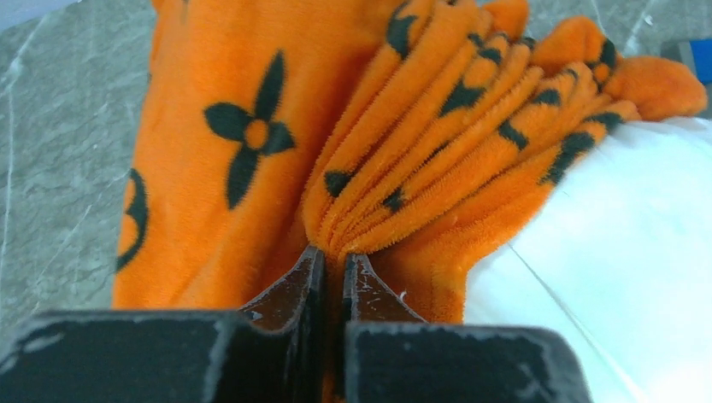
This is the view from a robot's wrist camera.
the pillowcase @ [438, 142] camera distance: 0.136 metres
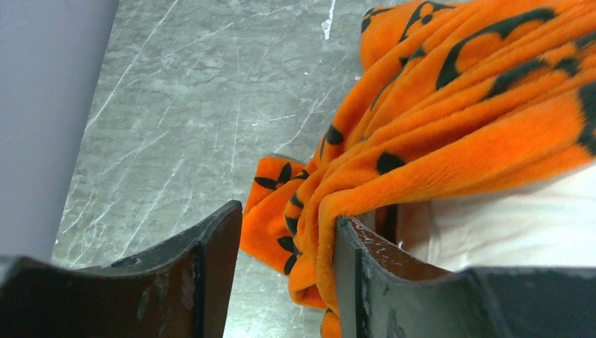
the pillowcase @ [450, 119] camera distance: 0.142 metres
